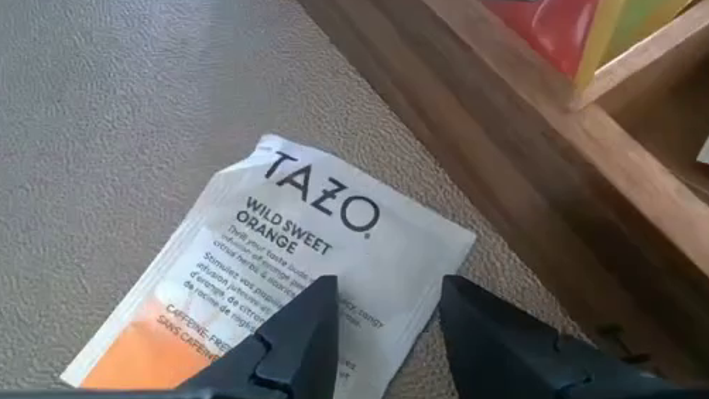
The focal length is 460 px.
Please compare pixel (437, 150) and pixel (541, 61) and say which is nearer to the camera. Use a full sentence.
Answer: In the depth comparison of pixel (437, 150) and pixel (541, 61), the closer one is pixel (541, 61).
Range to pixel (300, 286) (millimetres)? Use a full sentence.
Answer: From where the picture was taken, pixel (300, 286) is about 108 mm away.
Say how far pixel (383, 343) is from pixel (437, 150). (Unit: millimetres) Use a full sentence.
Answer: The actual distance between pixel (383, 343) and pixel (437, 150) is close to 52 mm.
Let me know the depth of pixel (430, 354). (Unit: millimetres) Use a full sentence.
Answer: Measured from the camera, pixel (430, 354) is 103 mm away.
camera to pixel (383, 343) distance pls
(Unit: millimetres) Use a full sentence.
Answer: From the viewpoint of this photo, pixel (383, 343) is 102 mm away.
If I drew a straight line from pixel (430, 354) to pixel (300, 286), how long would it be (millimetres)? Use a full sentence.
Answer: The direct distance between pixel (430, 354) and pixel (300, 286) works out to 34 mm.
